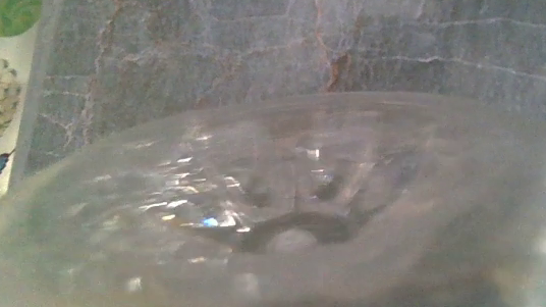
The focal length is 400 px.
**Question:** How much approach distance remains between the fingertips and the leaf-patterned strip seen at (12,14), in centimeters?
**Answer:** 3.1

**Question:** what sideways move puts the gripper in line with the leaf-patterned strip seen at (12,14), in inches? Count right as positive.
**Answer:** -3.0

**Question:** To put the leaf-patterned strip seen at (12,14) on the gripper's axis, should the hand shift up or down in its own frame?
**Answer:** up

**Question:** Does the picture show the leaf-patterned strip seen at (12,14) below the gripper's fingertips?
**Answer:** no

